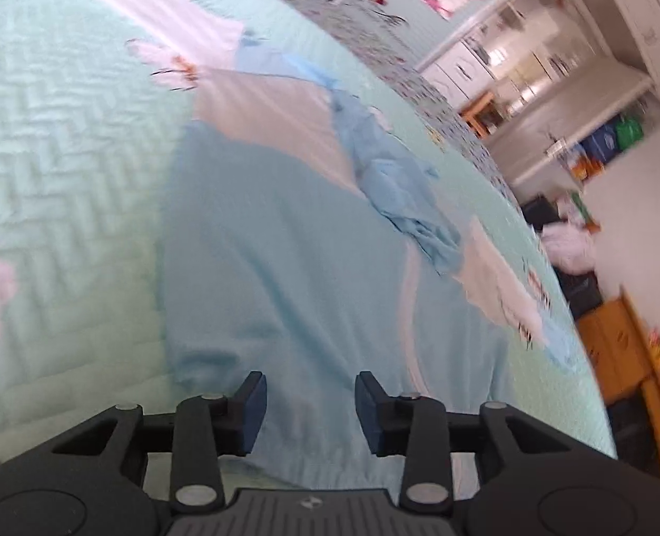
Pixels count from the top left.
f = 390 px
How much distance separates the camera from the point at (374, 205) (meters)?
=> 0.38 m
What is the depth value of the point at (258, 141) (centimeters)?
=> 31 cm
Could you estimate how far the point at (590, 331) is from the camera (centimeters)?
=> 145 cm
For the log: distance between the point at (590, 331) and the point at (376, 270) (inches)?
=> 64 in
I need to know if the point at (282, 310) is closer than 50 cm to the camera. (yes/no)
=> yes
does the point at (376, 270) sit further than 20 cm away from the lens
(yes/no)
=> yes
